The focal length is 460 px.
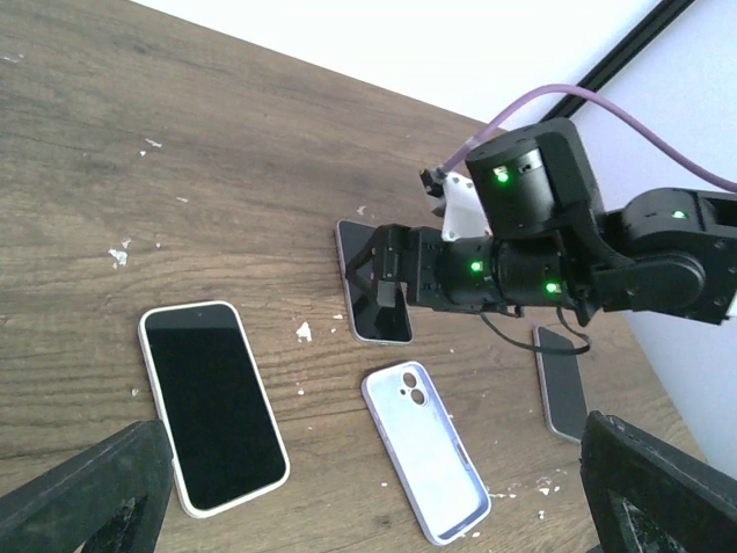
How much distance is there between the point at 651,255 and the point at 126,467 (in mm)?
281

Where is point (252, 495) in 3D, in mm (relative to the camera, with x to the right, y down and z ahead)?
(-79, 148, 304)

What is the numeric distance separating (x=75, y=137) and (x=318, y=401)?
0.314m

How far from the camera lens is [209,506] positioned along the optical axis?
11.32 inches

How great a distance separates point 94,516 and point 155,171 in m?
0.410

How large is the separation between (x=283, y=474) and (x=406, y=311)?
22.1 centimetres

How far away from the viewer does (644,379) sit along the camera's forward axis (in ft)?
2.265

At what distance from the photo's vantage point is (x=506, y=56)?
2.569ft

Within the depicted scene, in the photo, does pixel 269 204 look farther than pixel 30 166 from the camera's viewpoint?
Yes

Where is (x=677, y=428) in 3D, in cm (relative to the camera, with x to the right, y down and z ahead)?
(46.2, 22.7, 66.5)

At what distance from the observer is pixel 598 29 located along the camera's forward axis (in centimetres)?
79.0

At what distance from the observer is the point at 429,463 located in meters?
0.402

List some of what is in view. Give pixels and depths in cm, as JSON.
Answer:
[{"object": "grey phone", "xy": [562, 380], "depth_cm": 56.6}]

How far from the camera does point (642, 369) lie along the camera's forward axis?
70.4cm

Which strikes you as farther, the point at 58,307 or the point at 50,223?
the point at 50,223

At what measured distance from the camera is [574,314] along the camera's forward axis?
684 millimetres

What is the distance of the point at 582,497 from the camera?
48.2cm

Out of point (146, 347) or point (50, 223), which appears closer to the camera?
point (146, 347)
